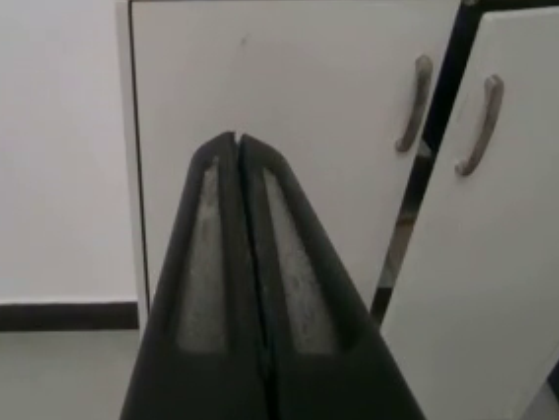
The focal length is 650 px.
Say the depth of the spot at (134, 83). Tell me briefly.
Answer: Approximately 453 millimetres.
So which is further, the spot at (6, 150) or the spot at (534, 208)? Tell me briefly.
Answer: The spot at (6, 150), by depth.
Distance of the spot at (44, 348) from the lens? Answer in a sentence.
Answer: That's 1037 millimetres.
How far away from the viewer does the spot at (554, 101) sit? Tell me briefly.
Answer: Roughly 548 millimetres.
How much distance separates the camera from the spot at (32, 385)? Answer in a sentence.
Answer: That's 994 millimetres.
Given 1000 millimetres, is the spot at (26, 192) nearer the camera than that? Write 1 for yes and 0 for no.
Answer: 1
